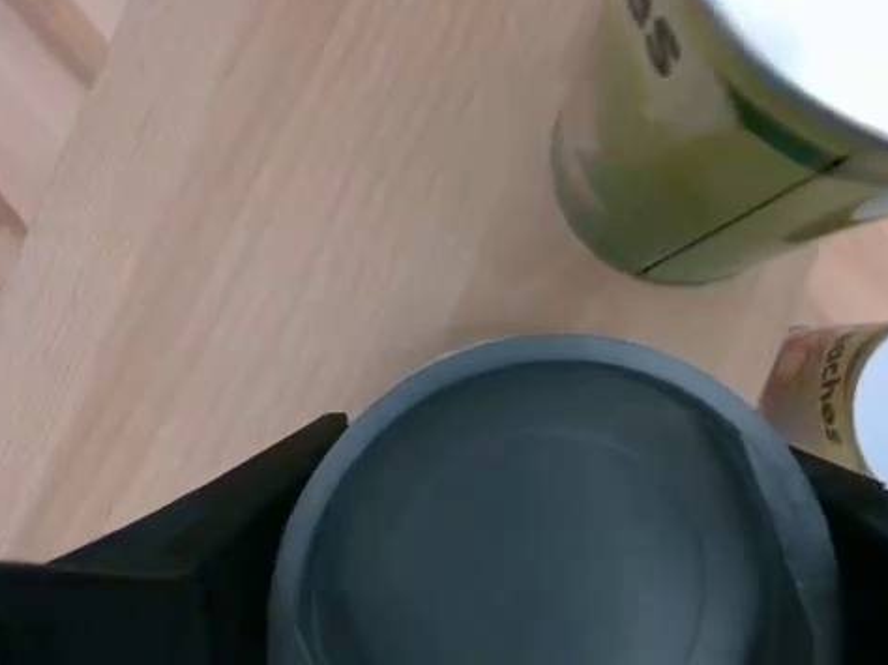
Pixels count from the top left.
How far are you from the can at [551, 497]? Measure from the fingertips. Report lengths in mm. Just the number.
27
